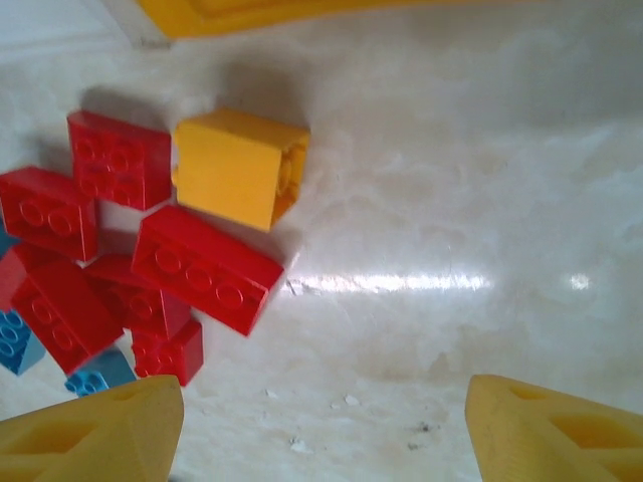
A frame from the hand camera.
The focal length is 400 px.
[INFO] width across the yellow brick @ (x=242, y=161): 4.8 centimetres
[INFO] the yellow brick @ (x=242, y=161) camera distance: 13.5 centimetres
